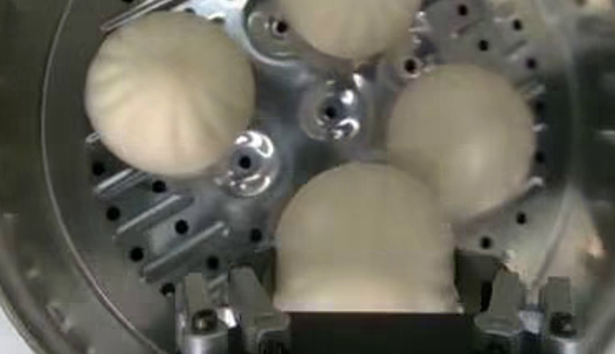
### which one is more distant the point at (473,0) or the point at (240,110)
the point at (473,0)

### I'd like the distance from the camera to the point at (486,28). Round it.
~29 cm

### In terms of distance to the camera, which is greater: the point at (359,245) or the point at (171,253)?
the point at (171,253)

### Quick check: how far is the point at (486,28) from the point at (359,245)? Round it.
~16 cm

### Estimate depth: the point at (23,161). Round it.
~24 cm

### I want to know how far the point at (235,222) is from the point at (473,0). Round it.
~18 cm

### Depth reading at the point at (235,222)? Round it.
~28 cm

